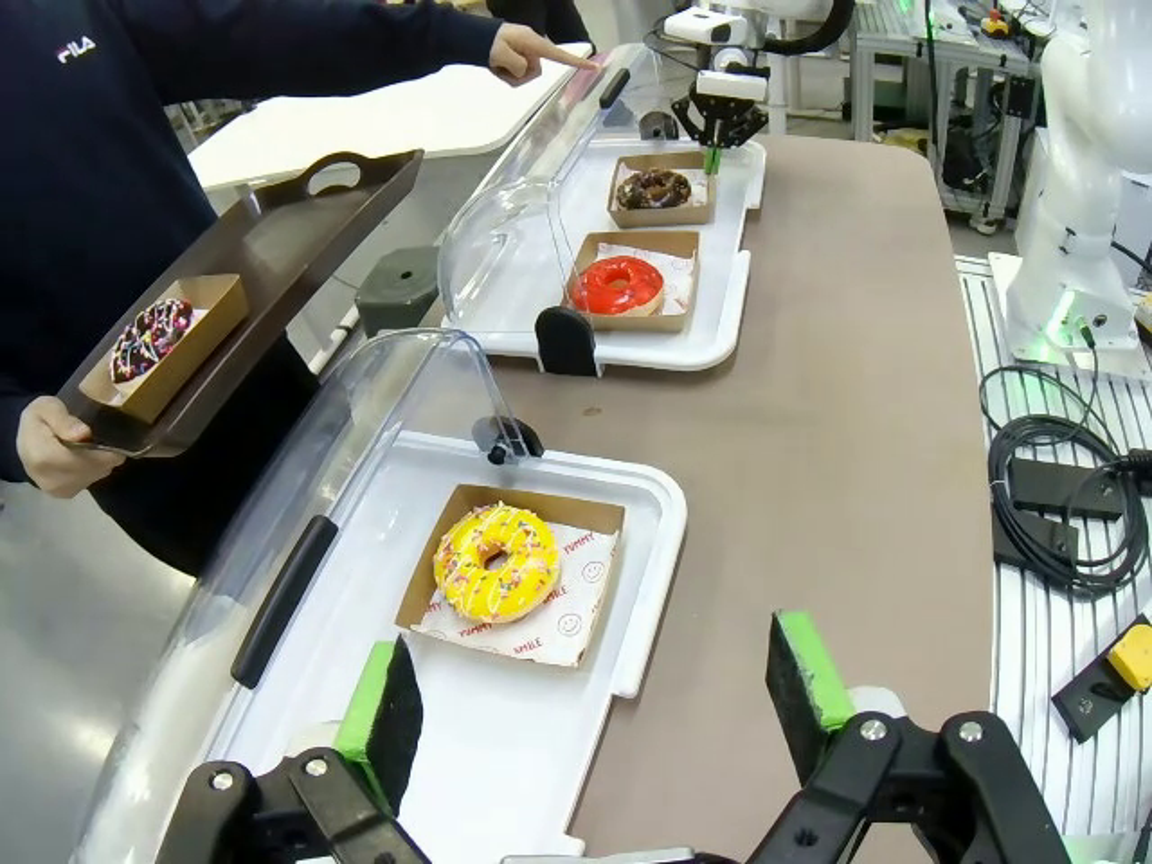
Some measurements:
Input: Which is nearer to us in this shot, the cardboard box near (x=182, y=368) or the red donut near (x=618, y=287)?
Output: The cardboard box is closest.
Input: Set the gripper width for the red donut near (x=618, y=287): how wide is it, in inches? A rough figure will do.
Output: About 4 inches.
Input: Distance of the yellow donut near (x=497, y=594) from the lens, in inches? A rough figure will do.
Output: The yellow donut near (x=497, y=594) sits about 18 inches away.
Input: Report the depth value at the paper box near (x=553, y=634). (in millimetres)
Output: Around 451 millimetres.
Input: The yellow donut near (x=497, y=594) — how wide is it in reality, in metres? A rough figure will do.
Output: Around 0.09 metres, I'd say.
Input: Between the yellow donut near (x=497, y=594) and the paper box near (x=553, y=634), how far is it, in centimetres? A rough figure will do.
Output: approx 5 centimetres
